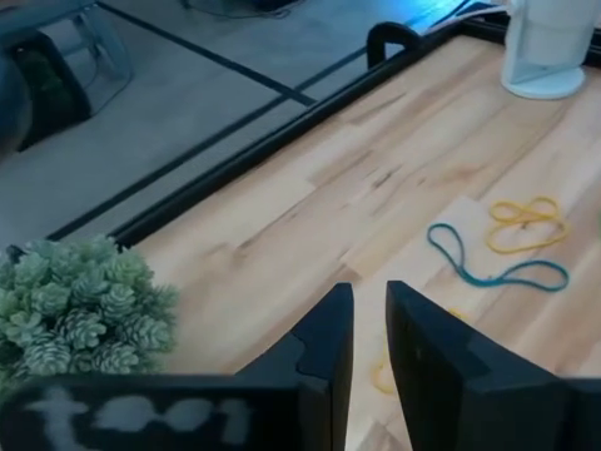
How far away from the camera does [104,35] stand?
2.891 metres

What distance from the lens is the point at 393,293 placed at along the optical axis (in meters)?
0.097

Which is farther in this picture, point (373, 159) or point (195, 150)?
point (195, 150)

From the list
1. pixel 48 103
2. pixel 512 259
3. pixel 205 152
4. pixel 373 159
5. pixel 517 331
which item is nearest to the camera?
pixel 517 331

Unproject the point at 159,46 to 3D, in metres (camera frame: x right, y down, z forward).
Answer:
(-1.049, -1.340, 3.143)

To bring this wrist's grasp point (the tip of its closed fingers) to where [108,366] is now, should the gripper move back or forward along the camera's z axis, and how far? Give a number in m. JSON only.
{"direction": "forward", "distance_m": 0.140}

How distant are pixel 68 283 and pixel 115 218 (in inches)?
67.53

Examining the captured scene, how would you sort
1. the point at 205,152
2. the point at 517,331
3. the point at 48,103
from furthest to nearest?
1. the point at 48,103
2. the point at 205,152
3. the point at 517,331

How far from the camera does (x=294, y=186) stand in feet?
1.588

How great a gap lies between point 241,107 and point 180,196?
1961 millimetres

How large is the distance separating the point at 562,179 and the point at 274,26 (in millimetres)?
3028

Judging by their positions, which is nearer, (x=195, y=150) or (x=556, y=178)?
(x=556, y=178)

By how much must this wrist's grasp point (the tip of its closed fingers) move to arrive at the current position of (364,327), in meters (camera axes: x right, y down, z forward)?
(0.036, 0.067, 0.234)

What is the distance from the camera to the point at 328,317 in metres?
0.081

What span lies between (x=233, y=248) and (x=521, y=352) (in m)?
0.288

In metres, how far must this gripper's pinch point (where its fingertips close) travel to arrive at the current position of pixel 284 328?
0.262

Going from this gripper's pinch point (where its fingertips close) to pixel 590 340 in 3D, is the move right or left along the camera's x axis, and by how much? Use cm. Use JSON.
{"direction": "right", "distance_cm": 20.6}

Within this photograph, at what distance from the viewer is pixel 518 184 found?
41.7 centimetres

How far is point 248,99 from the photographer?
2.374 meters

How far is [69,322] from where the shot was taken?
0.831ft

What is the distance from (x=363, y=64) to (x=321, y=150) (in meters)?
2.115

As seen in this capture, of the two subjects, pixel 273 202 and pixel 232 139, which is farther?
pixel 232 139

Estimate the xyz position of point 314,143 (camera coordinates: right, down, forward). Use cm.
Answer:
(2.0, -10.8, 53.5)

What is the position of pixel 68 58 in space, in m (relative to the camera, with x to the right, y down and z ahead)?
(-1.544, -1.118, 2.843)

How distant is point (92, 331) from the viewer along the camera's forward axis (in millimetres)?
252

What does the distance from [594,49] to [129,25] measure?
12.568 feet

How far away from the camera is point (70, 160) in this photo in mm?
2259
